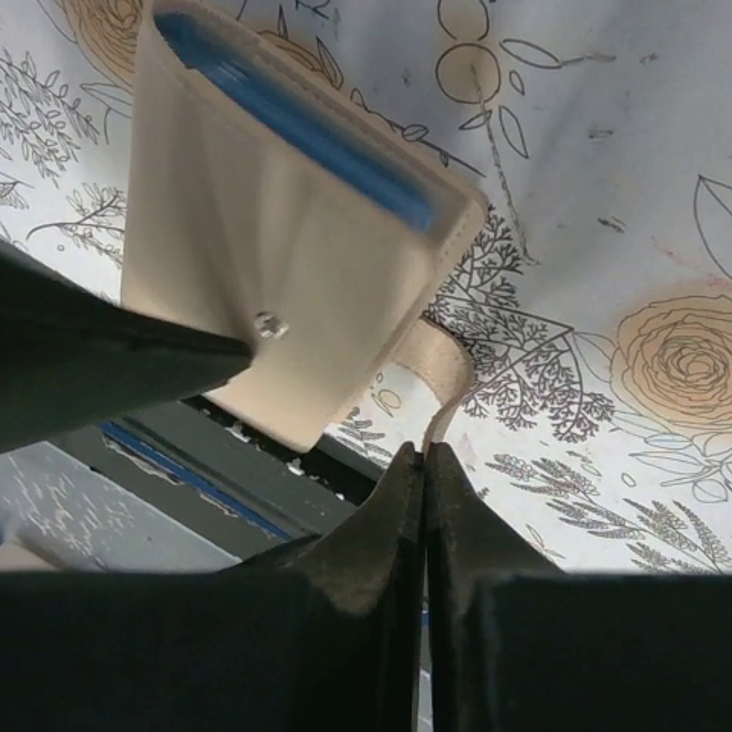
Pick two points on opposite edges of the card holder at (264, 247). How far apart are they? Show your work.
True size ≈ 6.8 cm
Opposite edges: (133, 143), (403, 337)
Size in pixels = √((403 - 133)² + (337 - 143)²) = 332 px
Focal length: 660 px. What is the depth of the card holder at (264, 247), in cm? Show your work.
Distance from the camera = focal length · true size / size in pixels = 660 · 6.8 / 332 = 13.5 cm
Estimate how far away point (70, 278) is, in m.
0.231
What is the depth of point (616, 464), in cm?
17.5
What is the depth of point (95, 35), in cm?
15.0
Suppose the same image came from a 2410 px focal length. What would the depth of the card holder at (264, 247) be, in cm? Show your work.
Distance from the camera = focal length · true size / size in pixels = 2410 · 6.8 / 332 = 49.4 cm
